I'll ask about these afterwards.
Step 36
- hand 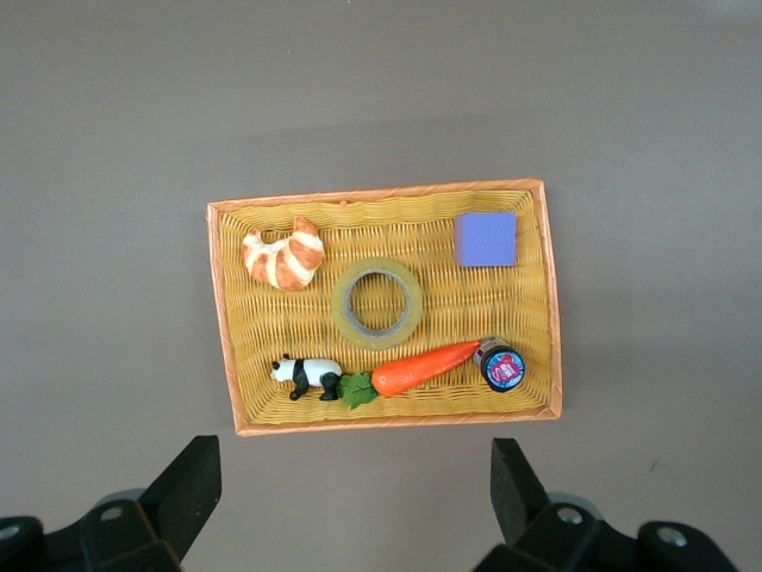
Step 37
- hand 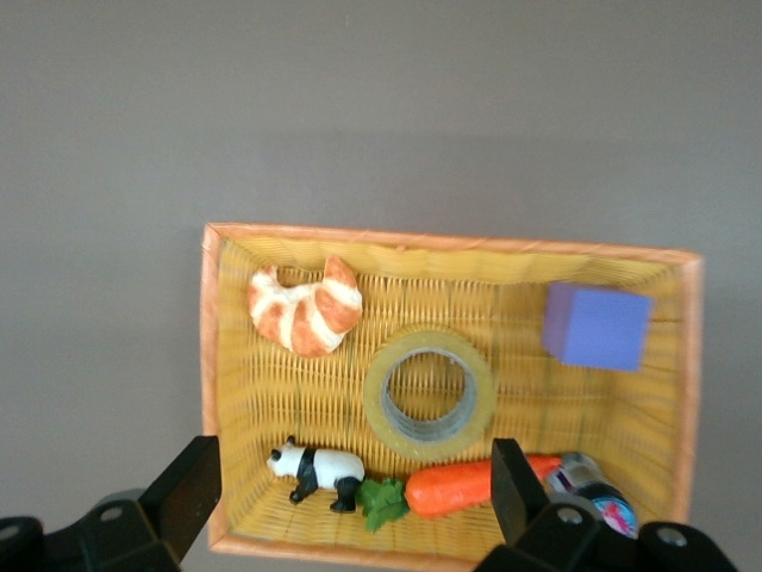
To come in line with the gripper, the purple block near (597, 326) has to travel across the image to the left.
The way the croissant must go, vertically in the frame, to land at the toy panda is down.
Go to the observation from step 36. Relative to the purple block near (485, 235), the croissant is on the left in the image.
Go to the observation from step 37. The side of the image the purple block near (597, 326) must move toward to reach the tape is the left.
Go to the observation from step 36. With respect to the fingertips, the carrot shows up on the right side of the frame.
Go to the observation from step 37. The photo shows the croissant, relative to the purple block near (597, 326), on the left.
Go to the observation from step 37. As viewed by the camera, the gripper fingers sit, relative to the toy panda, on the right.
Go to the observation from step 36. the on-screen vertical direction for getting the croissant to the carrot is down
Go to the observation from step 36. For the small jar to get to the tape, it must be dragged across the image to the left.
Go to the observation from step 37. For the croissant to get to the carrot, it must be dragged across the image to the right.
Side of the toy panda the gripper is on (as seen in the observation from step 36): right
